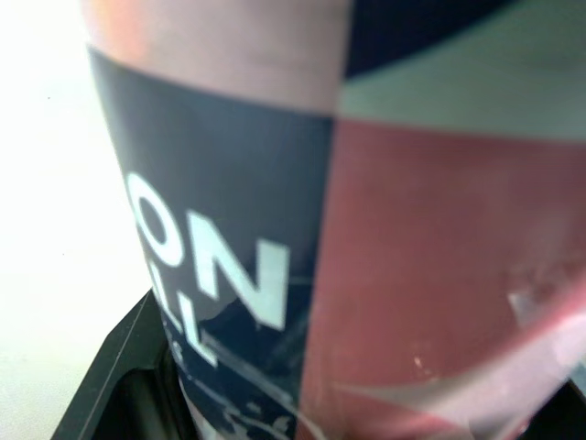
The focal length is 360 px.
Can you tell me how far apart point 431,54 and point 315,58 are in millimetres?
12

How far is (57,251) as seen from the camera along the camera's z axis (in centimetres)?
12.7

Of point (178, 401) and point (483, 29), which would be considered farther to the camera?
point (178, 401)

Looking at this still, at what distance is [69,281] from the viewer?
0.122 meters

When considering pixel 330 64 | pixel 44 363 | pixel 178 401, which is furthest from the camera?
pixel 44 363

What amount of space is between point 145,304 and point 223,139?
0.048 m

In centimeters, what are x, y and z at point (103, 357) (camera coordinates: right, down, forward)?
(-3.5, 2.5, 6.4)

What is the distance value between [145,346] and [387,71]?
0.202ft

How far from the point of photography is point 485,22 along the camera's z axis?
0.134 ft

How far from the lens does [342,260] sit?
45 millimetres

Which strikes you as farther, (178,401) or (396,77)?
(178,401)

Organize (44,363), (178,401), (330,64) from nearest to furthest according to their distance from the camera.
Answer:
(330,64) → (178,401) → (44,363)

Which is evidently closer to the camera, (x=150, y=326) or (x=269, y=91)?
(x=269, y=91)

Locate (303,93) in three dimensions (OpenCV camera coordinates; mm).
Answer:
(1, -15, 42)

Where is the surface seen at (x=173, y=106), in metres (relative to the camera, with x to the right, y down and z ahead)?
(-0.015, -0.014, 0.045)

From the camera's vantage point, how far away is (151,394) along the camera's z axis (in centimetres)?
6.4

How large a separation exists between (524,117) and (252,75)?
0.035m

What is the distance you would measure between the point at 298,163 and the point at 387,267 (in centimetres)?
1.7

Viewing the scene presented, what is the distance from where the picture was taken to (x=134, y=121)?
49 millimetres

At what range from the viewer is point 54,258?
0.126 m

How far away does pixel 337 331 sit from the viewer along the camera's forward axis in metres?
0.048

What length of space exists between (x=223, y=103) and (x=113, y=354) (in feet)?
0.167

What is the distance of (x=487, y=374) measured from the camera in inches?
2.10
